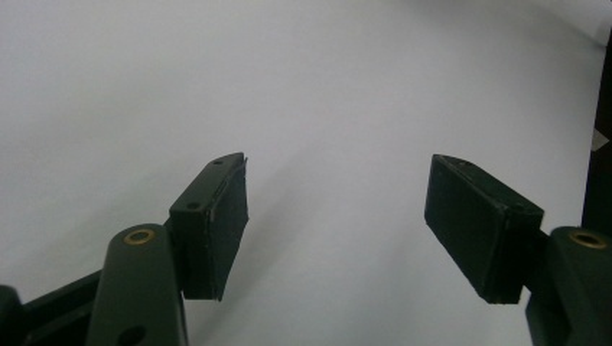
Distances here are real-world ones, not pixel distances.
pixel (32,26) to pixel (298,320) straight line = 7.7 inches
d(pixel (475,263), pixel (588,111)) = 11.8 inches
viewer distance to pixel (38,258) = 4.6 inches
